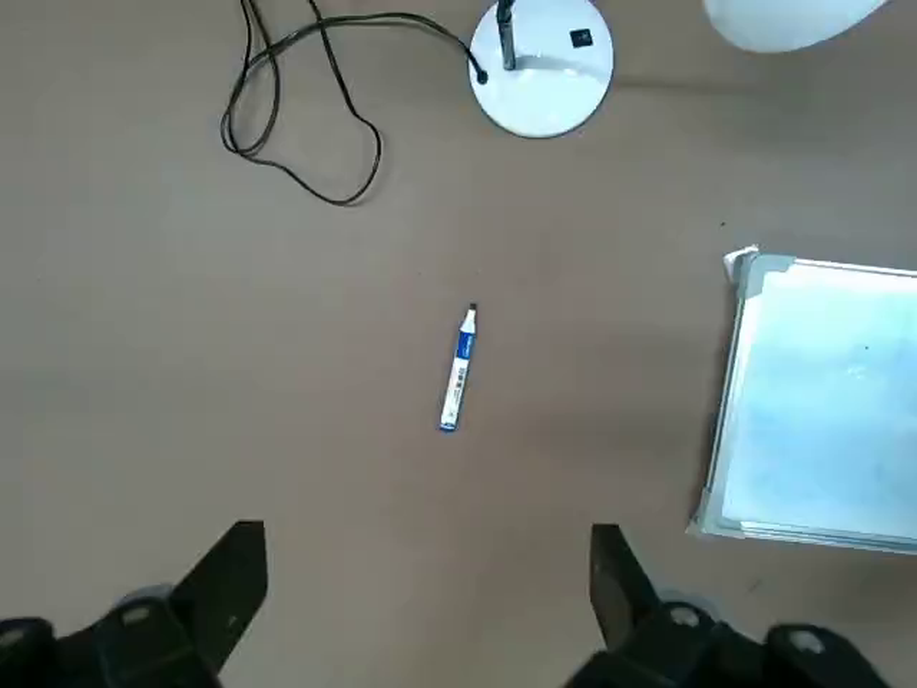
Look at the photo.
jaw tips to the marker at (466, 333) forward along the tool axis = 42.1 cm
